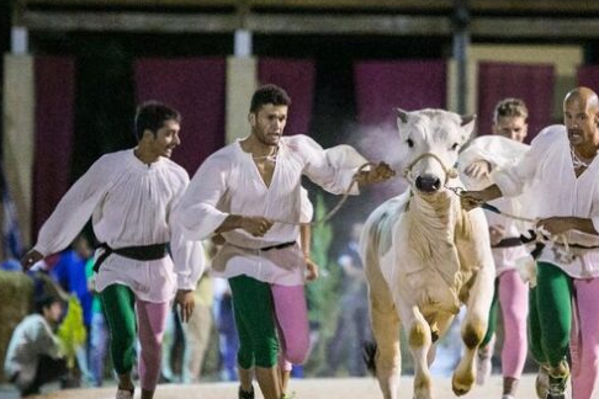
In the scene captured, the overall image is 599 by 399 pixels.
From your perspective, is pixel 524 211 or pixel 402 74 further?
pixel 402 74

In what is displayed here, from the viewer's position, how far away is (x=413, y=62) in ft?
102

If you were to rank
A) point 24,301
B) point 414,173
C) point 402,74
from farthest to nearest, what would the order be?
point 402,74 > point 24,301 > point 414,173

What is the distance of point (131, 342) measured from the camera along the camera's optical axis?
12392mm

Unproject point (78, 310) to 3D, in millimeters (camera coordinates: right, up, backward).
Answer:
(-2421, -1221, -21151)

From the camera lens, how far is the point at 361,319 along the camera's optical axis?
90.3 ft

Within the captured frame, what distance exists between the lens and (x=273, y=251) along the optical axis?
1174 cm

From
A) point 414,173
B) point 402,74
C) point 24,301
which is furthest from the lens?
point 402,74

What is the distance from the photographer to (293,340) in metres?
11.8

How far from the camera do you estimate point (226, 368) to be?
26.4m

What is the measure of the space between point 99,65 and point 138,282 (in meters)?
28.2

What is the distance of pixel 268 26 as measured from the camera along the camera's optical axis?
31.5m

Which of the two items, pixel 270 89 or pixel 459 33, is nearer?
pixel 270 89

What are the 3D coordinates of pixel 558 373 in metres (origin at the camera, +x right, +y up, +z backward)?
(1.57, -1.06, -11.75)

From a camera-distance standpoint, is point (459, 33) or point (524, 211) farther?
point (459, 33)

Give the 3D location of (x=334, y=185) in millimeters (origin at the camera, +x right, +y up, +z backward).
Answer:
(219, 88, -12053)

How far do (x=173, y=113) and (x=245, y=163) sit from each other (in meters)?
0.92

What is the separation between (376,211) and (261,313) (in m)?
1.86

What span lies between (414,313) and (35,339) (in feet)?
30.8

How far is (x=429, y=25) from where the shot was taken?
31.8 m

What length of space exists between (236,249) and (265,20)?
2016 centimetres

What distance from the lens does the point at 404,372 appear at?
26650 millimetres

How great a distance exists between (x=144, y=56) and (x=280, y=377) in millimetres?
27466
